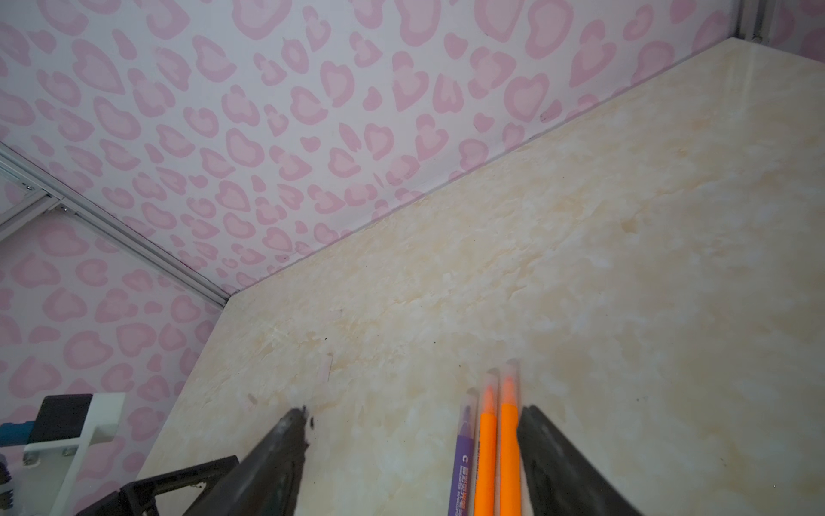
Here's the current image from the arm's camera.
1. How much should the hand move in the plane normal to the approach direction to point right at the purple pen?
The horizontal and vertical correction to target the purple pen is 5.4cm to the right and 17.6cm down.
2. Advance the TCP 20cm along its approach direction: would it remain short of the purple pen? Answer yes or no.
No.
